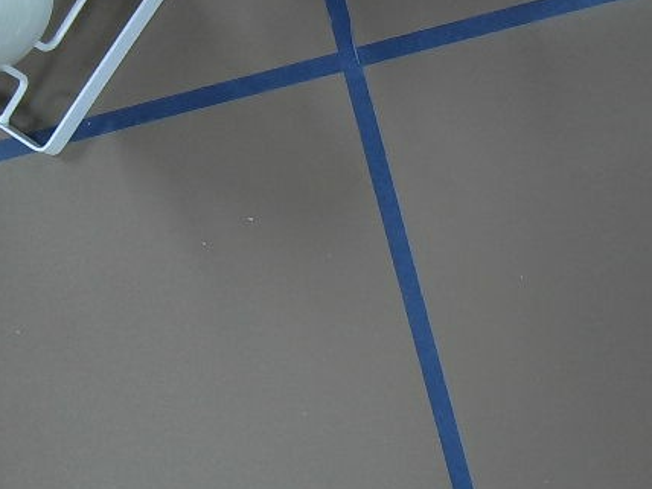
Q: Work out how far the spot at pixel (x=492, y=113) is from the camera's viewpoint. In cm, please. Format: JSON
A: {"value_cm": 34.9}
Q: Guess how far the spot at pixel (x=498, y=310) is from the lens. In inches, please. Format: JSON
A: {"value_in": 13.8}
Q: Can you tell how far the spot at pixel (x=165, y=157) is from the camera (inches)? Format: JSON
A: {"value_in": 14.2}
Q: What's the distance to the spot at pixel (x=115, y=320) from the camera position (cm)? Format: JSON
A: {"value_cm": 36.4}
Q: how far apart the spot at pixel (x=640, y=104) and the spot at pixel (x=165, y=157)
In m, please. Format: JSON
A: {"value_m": 0.238}
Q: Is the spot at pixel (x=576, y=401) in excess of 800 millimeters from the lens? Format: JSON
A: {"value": false}
